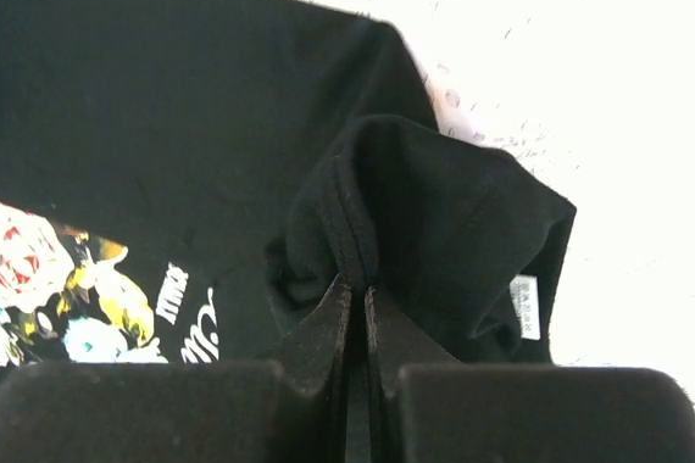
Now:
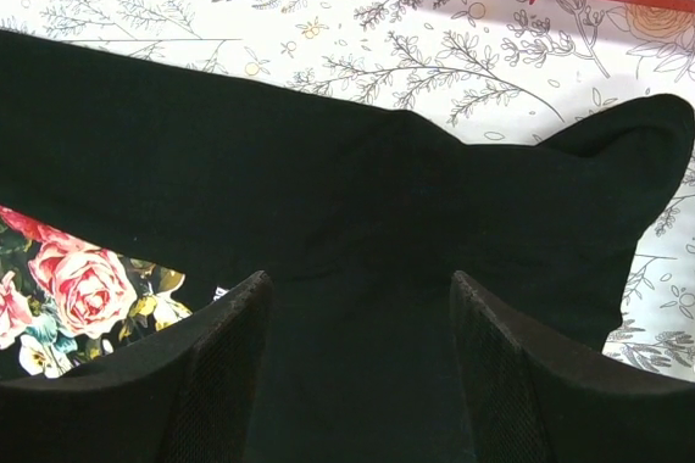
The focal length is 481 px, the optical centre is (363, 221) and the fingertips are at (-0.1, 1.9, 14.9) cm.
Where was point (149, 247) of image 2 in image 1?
[76, 215]
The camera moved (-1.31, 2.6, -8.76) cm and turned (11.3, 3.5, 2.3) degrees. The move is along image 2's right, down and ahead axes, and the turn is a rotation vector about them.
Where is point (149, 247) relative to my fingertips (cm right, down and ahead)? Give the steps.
In image 1: (76, 215)
Lens distortion: small
Corrected for the turn = (76, 215) rotated by (-11.3, -3.5, -2.3) degrees = (30, 326)
Shift in x = 30 - 149 = -119 px
Pixels from centre = 30 - 363 = -333 px
Depth = (focal length * move right - pixels from centre * move ahead) / shift = (481 * (-1.31) - (-333) * (-8.76)) / (-119) = (-630.11 - 2917.08) / (-119) = -3547.19 / (-119) = 29.8 cm
Right of the camera: about -13.4 cm
Down from the camera: about 1.7 cm
From the fingertips = (right, down, depth) - fingertips = (-13.4, 1.7, 29.8) - (-0.1, 1.9, 14.9) = (-13.3, -0.2, 14.9) cm
Between the fingers? no
